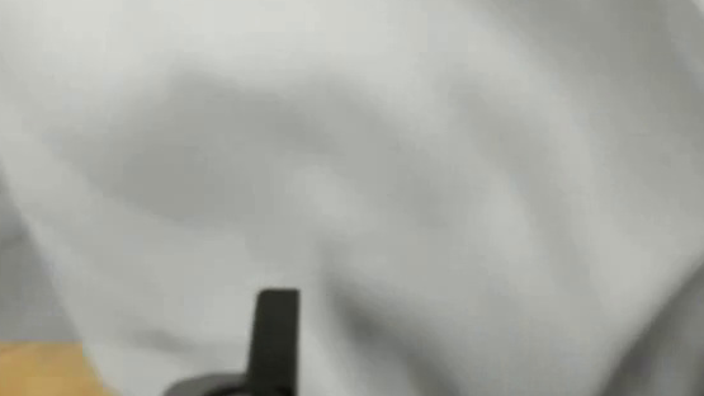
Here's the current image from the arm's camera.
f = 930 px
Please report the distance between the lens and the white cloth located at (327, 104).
around 0.138 metres
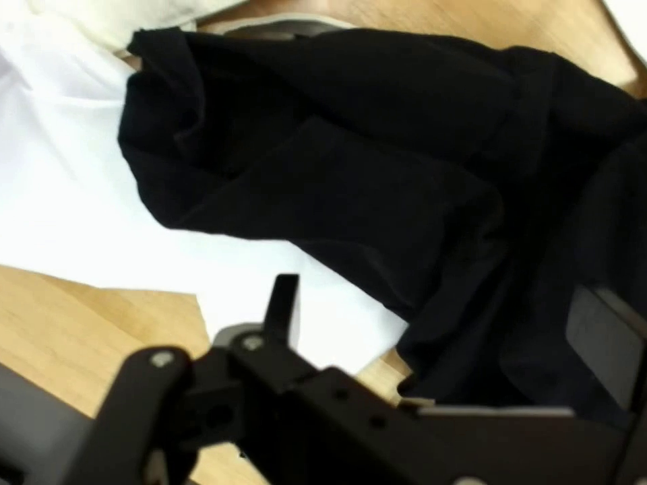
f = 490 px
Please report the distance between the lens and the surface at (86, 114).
around 0.263 metres
